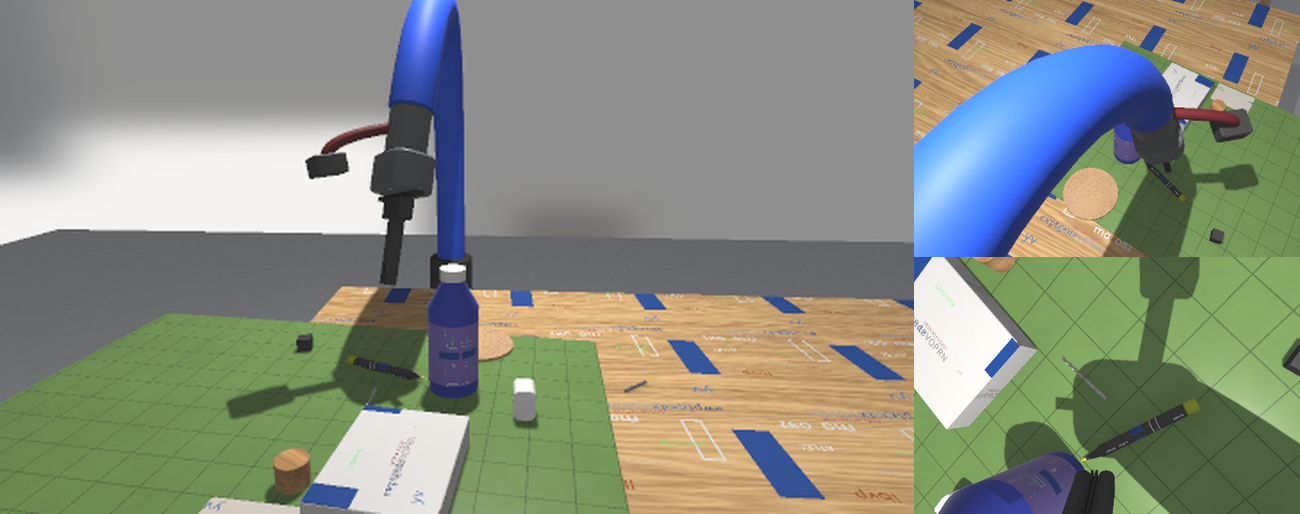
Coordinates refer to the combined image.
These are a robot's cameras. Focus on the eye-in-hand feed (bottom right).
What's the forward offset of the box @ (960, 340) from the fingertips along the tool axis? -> approximately 13.9 cm
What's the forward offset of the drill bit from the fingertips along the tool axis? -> approximately 13.1 cm
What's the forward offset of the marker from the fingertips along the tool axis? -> approximately 9.9 cm
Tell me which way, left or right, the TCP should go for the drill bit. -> left
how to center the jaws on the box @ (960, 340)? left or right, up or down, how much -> 13.7 cm to the left / 5.0 cm up
